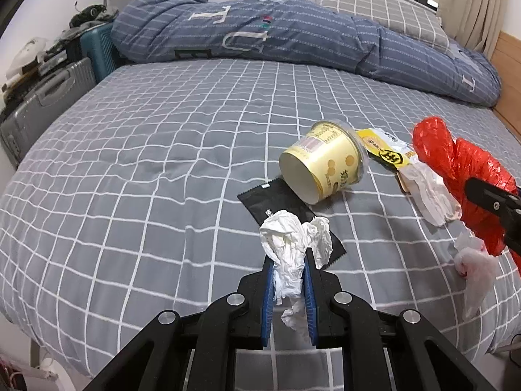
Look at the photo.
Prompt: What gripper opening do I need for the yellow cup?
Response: 0.094 m

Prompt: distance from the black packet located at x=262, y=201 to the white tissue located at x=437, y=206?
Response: 0.224 m

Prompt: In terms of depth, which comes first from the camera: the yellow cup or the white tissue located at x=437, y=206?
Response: the yellow cup

